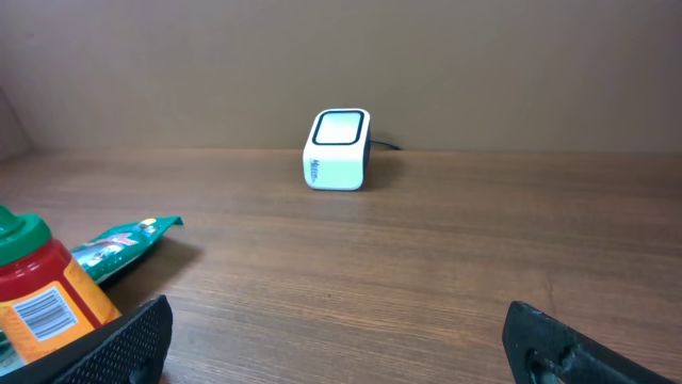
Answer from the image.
<question>Need depth of the barcode at pixel (48, 310) from the camera.</question>
<answer>230 millimeters</answer>
<question>Tell me the distance from the camera to point (324, 245).</question>
<answer>409 millimeters</answer>
<question>Depth ordering question: point (406, 144) in front of point (533, 288) relative to the camera? (Y/N)</question>
<answer>N</answer>
<question>Who's farther from the camera here, point (628, 317) or point (19, 336)?</question>
<answer>Point (628, 317)</answer>
